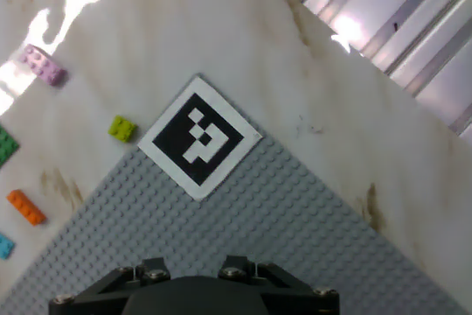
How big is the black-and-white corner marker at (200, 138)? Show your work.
Physical size ≈ 7.5 cm
Edge pixels: (168, 174), (230, 105)
Apparent size = √((230 - 168)² + (174 - 105)²) = 93 px
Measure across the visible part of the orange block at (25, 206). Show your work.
Physical size ≈ 3.9 cm
Edge pixels: (11, 191), (40, 222)
Apparent size = √((40 - 11)² + (222 - 191)²) = 42 px
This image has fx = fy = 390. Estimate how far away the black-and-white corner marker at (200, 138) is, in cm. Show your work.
Depth = focal length · physical size / apparent size = 390 · 7.5 / 93 = 31.5 cm
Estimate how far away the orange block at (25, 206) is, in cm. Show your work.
Depth = focal length · physical size / apparent size = 390 · 3.9 / 42 = 36.2 cm
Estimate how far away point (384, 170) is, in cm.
28.6
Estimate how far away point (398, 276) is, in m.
0.281
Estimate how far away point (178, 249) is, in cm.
31.7
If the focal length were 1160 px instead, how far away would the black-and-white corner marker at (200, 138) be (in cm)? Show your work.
Depth = focal length · physical size / apparent size = 1160 · 7.5 / 93 = 93.5 cm
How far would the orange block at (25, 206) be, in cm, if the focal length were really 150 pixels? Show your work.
Depth = focal length · physical size / apparent size = 150 · 3.9 / 42 = 13.9 cm
